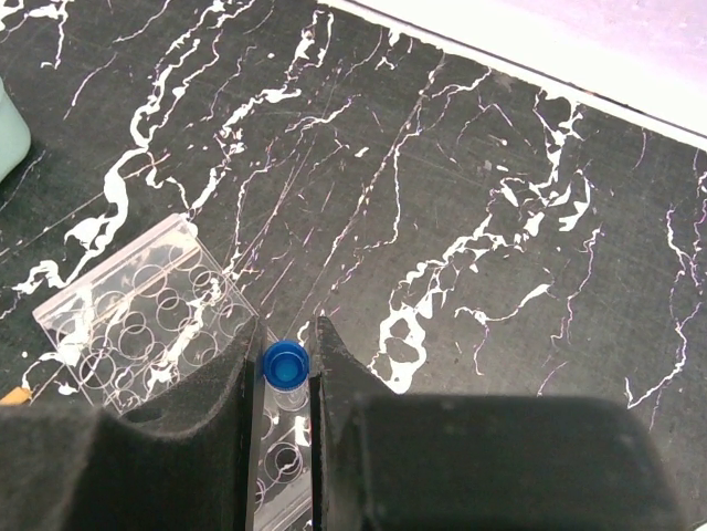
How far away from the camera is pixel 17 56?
0.906 feet

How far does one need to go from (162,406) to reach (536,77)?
0.958ft

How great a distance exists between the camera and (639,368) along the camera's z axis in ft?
0.780

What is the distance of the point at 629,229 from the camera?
10.37 inches

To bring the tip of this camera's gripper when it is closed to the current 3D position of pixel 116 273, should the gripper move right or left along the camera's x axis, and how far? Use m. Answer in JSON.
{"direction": "left", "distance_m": 0.097}

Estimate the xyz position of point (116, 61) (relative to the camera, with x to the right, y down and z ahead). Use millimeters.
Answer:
(-144, -124, 280)

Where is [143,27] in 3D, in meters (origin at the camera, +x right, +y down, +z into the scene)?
(-0.132, -0.150, 0.290)

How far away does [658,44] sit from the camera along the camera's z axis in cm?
27.3

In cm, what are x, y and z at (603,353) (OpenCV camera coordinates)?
(11.9, 4.2, 23.9)

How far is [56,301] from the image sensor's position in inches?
8.90

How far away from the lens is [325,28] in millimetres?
298

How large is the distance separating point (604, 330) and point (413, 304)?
9.4cm

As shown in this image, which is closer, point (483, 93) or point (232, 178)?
point (232, 178)

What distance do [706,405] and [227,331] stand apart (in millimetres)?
227

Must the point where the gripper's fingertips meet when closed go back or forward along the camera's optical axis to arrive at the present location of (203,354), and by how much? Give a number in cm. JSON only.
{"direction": "forward", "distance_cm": 7.4}

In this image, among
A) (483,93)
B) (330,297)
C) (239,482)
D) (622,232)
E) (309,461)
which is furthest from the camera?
(483,93)

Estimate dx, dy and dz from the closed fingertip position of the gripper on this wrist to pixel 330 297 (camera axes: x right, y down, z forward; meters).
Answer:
(0.009, -0.003, 0.091)

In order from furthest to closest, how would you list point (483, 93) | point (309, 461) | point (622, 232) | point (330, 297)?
1. point (483, 93)
2. point (622, 232)
3. point (330, 297)
4. point (309, 461)

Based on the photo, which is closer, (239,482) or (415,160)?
(239,482)

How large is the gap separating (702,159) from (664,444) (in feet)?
0.521

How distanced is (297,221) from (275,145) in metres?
0.049

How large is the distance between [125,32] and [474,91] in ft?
0.713

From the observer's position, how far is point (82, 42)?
283 mm

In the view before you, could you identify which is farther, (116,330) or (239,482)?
(116,330)

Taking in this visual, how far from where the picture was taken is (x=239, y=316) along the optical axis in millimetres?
230

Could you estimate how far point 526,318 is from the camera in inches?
9.54

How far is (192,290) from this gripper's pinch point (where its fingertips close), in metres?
0.102
